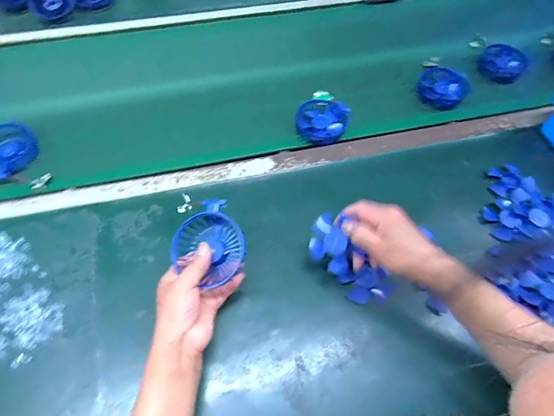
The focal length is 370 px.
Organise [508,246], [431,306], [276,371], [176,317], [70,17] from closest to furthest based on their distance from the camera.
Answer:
[176,317] < [276,371] < [431,306] < [508,246] < [70,17]

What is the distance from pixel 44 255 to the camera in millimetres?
484

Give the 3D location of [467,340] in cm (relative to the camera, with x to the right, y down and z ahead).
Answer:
(23.5, 16.4, 46.7)

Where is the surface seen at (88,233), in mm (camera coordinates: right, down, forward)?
(-268, 36, 504)

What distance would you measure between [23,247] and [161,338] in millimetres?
270

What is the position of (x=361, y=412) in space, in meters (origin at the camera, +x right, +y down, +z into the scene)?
(0.096, 0.235, 0.426)

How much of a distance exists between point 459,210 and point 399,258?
0.22 metres

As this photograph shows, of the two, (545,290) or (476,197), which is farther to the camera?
(476,197)

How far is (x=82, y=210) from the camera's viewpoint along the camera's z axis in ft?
1.72

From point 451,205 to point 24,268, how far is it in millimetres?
631

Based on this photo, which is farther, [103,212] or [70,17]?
[70,17]

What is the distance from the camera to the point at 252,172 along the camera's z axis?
0.60 m

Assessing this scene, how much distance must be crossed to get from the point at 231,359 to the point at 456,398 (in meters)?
0.27

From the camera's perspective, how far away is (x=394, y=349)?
18.62 inches

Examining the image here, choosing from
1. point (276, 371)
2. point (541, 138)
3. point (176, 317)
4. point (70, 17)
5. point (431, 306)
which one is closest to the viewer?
point (176, 317)

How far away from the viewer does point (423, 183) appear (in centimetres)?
59.7

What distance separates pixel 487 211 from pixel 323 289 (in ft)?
0.94

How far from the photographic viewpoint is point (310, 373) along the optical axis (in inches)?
17.67

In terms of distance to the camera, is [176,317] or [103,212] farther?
[103,212]

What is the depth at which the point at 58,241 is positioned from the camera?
495 mm

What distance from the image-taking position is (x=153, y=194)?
1.828 ft

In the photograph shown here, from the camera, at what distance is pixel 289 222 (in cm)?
54.6

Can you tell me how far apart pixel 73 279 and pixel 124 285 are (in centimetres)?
6.5
